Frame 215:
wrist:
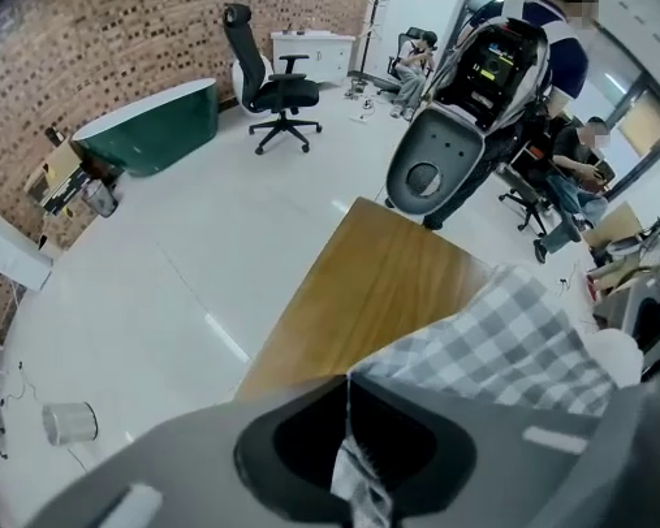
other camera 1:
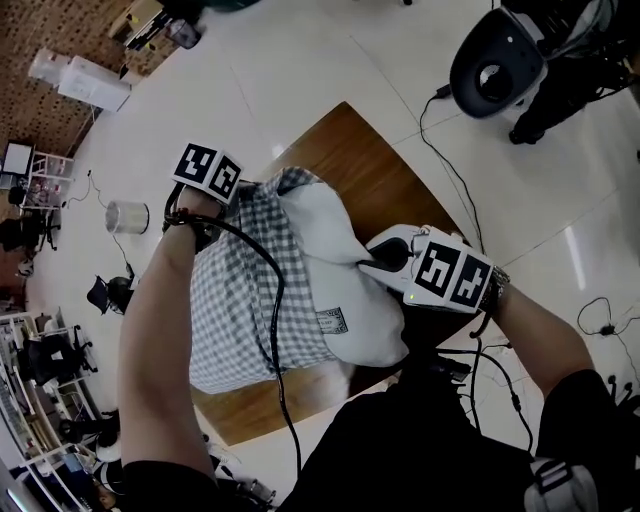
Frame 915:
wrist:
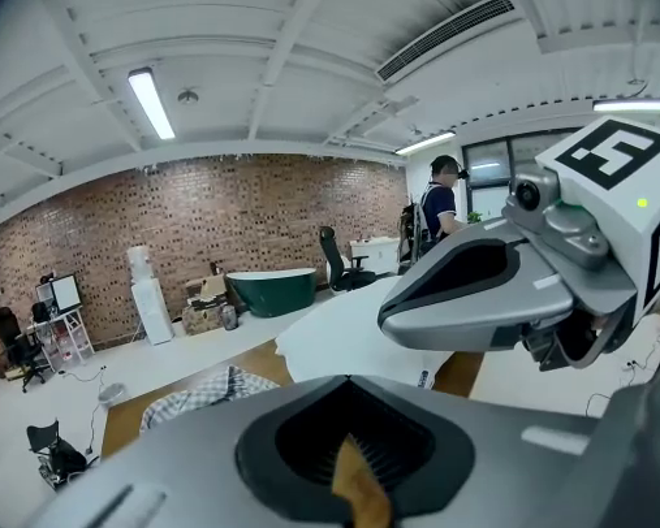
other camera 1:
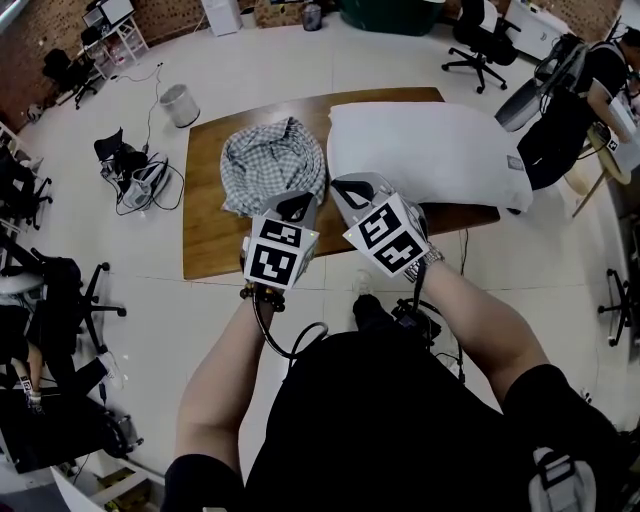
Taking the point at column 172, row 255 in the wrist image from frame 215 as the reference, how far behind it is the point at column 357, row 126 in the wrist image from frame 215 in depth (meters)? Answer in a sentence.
The extra depth of the point at column 357, row 126 in the wrist image from frame 215 over the point at column 172, row 255 in the wrist image from frame 215 is 0.57 metres.

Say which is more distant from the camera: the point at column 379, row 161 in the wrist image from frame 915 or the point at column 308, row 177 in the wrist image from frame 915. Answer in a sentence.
Comparing how far the point at column 379, row 161 in the wrist image from frame 915 and the point at column 308, row 177 in the wrist image from frame 915 are from the camera, the farther is the point at column 379, row 161 in the wrist image from frame 915.

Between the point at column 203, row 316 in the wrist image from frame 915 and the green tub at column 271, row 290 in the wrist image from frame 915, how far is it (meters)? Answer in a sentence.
distance from the green tub at column 271, row 290 in the wrist image from frame 915 to the point at column 203, row 316 in the wrist image from frame 915 is roughly 0.97 metres

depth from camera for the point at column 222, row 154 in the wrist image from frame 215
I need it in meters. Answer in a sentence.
The distance from the camera to the point at column 222, row 154 in the wrist image from frame 215 is 1.34 metres.

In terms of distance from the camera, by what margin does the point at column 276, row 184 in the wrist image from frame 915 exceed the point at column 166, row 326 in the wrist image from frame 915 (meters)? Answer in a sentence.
Compared with the point at column 166, row 326 in the wrist image from frame 915, the point at column 276, row 184 in the wrist image from frame 915 is farther from the lens by 1.10 metres.

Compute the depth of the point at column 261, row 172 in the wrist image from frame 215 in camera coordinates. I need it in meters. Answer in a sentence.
The z-distance from the camera to the point at column 261, row 172 in the wrist image from frame 215 is 1.29 metres.

